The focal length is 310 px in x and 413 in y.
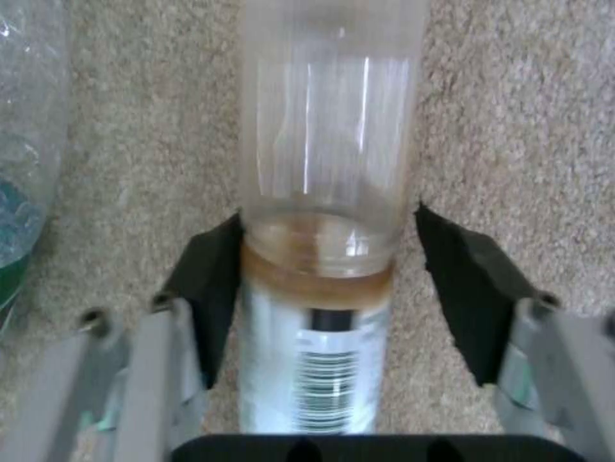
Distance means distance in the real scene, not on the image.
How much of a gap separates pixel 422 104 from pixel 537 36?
4.8 centimetres

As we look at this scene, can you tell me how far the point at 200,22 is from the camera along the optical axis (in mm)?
116

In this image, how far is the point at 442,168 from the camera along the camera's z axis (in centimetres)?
13.3

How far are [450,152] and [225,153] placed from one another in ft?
0.309

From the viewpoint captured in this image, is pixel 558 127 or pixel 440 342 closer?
pixel 558 127

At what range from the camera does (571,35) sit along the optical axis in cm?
12.2

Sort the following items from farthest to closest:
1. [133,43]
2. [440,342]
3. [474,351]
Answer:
[440,342], [133,43], [474,351]

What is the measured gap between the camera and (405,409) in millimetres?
163

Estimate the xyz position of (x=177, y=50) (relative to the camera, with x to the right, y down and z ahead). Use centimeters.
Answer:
(-5.0, -5.2, 11.7)

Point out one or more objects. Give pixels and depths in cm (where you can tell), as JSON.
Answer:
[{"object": "clear bottle", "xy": [327, 161]}, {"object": "green-labelled bottle", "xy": [20, 161], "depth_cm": 10.2}]

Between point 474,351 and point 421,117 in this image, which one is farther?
point 421,117

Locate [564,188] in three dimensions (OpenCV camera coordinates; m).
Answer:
(0.113, -0.014, 0.137)

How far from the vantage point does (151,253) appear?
5.38 inches

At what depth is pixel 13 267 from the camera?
10.4cm

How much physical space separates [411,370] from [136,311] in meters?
0.135

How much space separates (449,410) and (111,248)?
17.7cm

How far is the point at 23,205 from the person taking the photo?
0.344ft

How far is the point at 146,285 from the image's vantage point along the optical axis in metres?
0.140
